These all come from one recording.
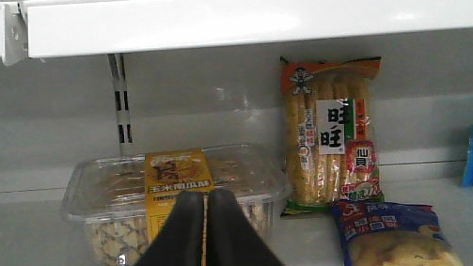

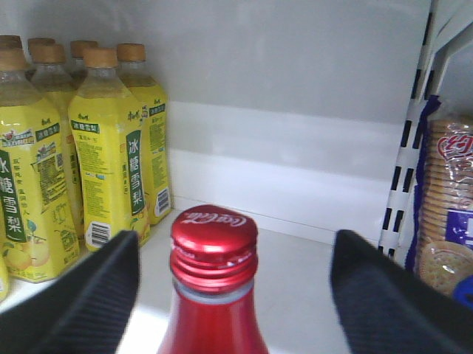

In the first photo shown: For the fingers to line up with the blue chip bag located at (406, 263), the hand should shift 7.5 inches right.
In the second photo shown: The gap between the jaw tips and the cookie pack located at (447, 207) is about 10.0 inches.
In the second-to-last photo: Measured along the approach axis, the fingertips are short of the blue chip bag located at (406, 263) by 10.0 inches.
